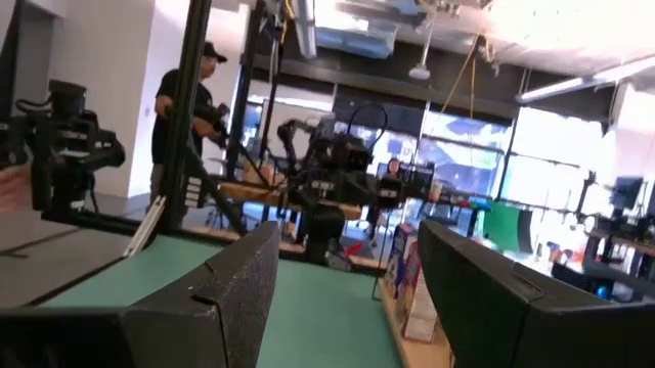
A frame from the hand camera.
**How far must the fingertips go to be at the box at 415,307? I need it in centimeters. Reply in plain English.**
The box at 415,307 is located 39.2 centimeters from the end effector's fingertips.

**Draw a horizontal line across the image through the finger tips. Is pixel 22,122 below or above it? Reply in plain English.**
Pixel 22,122 appears above the finger tips in the image.

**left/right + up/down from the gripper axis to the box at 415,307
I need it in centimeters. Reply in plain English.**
To line the gripper up with the box at 415,307 in its own frame, it should move 11.0 centimeters to the right and 26.4 centimeters down.

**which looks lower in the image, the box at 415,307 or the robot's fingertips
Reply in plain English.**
The box at 415,307 is lower in the image.

